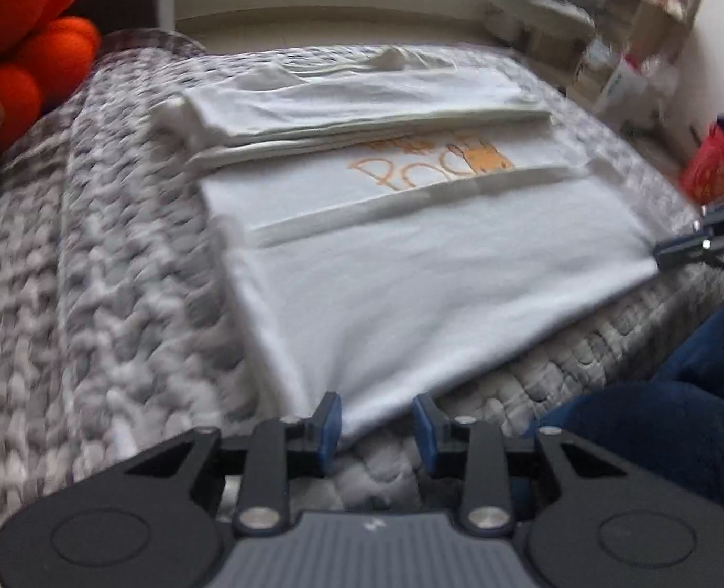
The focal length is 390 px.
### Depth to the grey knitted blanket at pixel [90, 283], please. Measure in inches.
Measured from the camera, the grey knitted blanket at pixel [90, 283] is 7.4 inches away.

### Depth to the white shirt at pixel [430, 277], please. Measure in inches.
Measured from the camera, the white shirt at pixel [430, 277] is 8.4 inches away.

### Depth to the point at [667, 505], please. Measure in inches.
Measured from the camera, the point at [667, 505] is 1.9 inches away.

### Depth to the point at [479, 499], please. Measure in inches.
Measured from the camera, the point at [479, 499] is 2.5 inches away.

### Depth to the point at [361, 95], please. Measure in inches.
Measured from the camera, the point at [361, 95] is 12.3 inches away.

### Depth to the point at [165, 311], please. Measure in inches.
Measured from the camera, the point at [165, 311] is 7.1 inches away.

